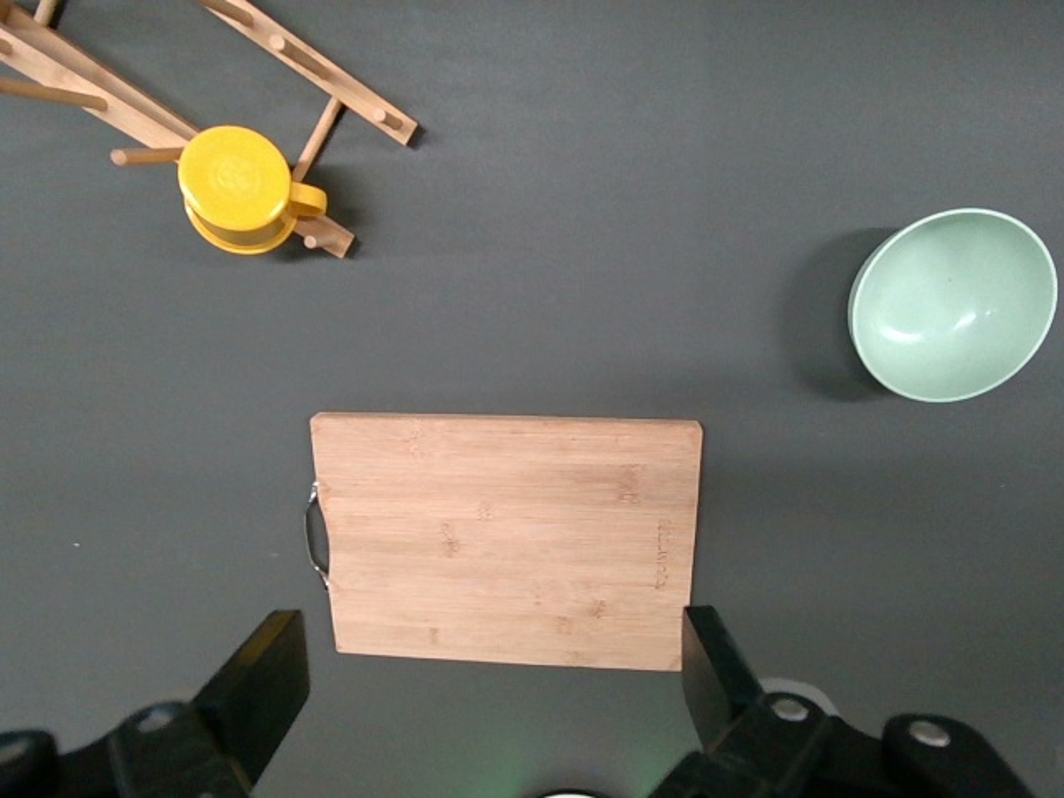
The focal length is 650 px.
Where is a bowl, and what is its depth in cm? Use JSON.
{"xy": [955, 295], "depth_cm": 48.0}
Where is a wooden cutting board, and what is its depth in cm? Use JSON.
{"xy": [496, 539], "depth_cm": 56.7}
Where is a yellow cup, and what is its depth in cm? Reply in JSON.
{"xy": [245, 203], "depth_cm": 41.2}
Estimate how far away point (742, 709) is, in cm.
11.2
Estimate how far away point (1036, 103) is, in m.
0.451
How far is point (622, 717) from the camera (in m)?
0.620
